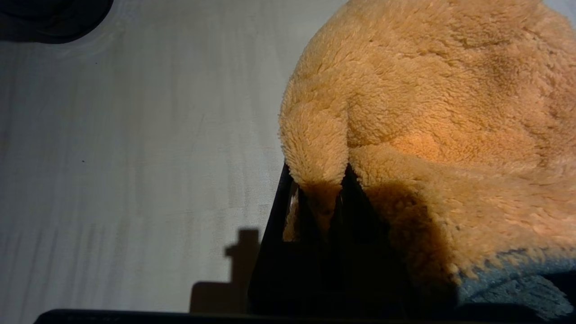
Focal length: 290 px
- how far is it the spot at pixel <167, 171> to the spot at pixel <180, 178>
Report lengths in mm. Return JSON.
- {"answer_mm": 9}
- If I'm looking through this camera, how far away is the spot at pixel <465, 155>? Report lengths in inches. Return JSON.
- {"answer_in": 4.8}
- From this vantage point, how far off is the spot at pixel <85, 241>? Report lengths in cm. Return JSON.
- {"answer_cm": 14.9}
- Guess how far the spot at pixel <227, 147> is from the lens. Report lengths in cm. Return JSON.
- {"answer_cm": 15.1}
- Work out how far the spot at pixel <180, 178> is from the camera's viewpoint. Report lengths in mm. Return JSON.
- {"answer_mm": 150}
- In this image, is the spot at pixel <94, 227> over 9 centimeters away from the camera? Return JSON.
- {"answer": true}
